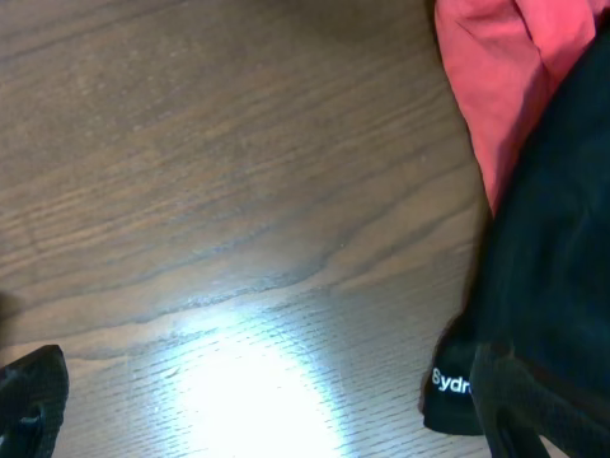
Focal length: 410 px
[request] What's the depth of the black garment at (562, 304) in this frame (cm)?
[reply] 24.0
[request] Horizontal and vertical move so the jaws point at the red-orange cloth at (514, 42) (cm)? Positive means right and up.
[reply] 13.7, 7.0
[request] Is the white logo sitting left or right of the fingertips?
[reply] right
[request] With respect to the gripper, is the black garment located on the left or on the right?
[reply] right
